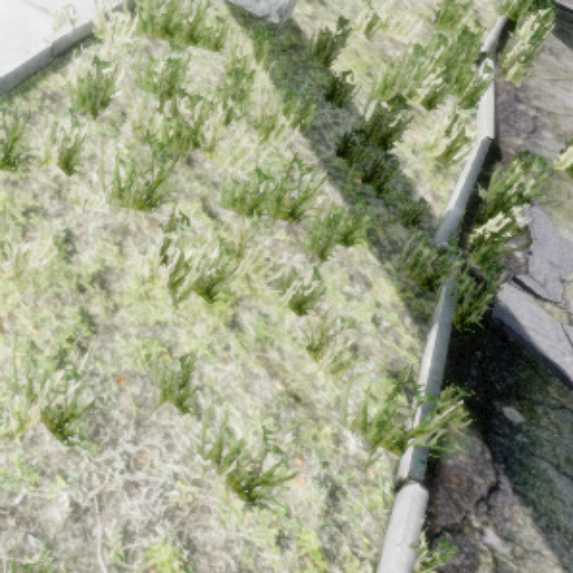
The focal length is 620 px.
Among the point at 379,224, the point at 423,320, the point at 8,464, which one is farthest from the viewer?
the point at 379,224

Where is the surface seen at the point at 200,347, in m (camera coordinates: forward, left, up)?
(2.99, 0.42, -0.27)

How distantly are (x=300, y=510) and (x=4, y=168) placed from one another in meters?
2.23

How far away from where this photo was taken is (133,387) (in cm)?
275

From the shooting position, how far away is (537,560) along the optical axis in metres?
3.03

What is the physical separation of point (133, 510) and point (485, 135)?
3509 millimetres

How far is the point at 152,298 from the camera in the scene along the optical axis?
3.04m

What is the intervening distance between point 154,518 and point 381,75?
4.06 metres

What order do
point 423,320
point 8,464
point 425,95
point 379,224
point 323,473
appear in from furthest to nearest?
point 425,95, point 379,224, point 423,320, point 323,473, point 8,464

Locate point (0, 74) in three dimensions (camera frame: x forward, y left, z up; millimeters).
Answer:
(3377, 1732, 1283)

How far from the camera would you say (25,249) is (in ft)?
8.81

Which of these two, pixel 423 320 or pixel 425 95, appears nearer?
pixel 423 320

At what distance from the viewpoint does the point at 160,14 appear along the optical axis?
4644 mm

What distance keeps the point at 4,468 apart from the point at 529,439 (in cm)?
247

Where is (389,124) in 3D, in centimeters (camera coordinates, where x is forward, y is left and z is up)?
(454, -74, 122)

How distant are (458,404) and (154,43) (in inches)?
126

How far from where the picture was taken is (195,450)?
2.70 meters

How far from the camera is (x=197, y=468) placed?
8.72 feet

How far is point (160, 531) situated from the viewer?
97.1 inches

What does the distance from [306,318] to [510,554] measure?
1.30 metres

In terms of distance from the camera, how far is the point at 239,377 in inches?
117

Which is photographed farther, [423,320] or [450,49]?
[450,49]

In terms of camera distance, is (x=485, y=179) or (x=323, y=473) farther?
(x=485, y=179)
